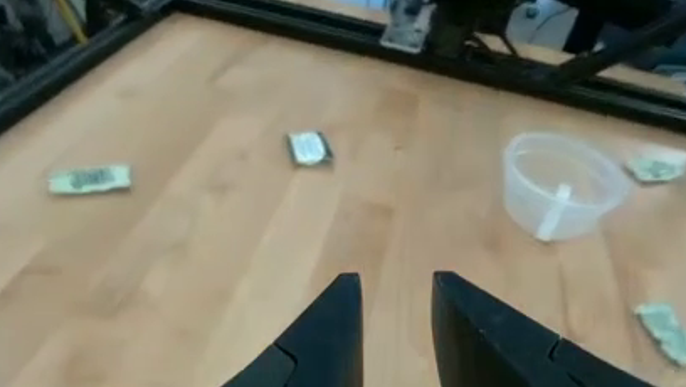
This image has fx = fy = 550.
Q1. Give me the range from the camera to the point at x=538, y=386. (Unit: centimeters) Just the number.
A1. 6.3

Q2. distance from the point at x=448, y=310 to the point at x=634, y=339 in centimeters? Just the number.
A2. 37.3

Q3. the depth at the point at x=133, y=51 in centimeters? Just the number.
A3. 62.0

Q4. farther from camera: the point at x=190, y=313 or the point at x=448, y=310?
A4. point at x=190, y=313

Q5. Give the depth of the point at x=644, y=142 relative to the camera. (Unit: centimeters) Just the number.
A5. 63.5

